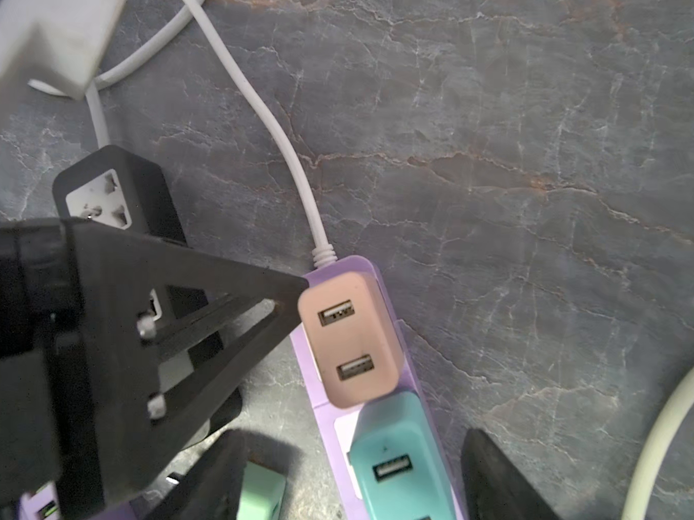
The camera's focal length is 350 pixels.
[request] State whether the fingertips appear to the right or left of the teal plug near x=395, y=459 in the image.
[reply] Left.
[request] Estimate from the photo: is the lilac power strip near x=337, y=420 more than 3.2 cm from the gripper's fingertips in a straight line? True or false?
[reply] True.
